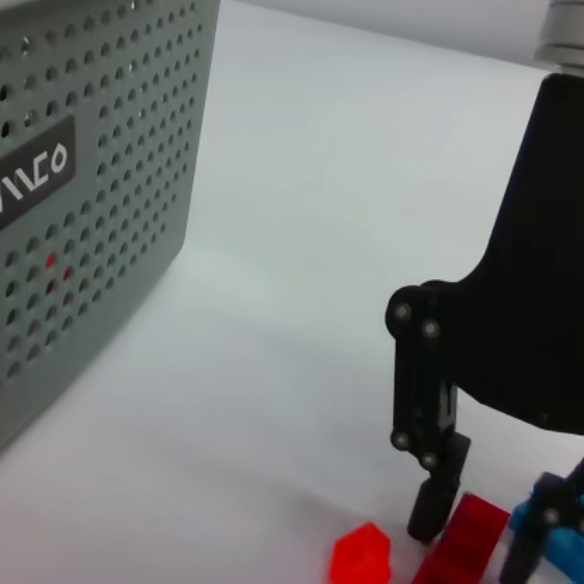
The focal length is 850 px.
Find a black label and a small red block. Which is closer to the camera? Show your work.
Black label: pixel (2, 191), depth ≈ 23.4 cm
Small red block: pixel (361, 559), depth ≈ 25.9 cm
Depths: 23.4 < 25.9
Closer: black label
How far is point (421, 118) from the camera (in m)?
0.62
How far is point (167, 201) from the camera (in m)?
0.36
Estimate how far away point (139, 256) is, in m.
0.34
